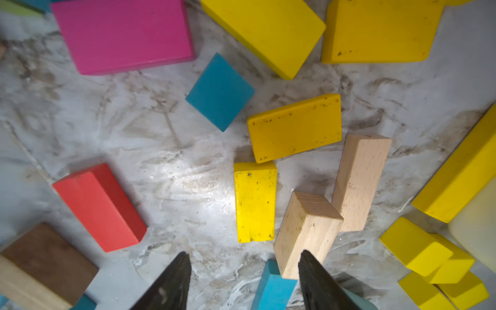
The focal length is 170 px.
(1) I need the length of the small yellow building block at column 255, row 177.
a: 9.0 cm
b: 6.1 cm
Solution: b
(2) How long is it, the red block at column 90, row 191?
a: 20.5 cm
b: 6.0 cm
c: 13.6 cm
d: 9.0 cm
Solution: b
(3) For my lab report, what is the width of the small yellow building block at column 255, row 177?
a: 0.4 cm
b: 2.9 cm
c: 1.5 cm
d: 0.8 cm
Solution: b
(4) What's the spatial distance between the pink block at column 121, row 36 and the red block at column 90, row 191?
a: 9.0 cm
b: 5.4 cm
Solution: a
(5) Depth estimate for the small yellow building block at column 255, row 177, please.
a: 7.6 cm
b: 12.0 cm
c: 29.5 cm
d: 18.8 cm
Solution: b
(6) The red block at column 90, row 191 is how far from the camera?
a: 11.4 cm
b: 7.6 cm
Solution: a
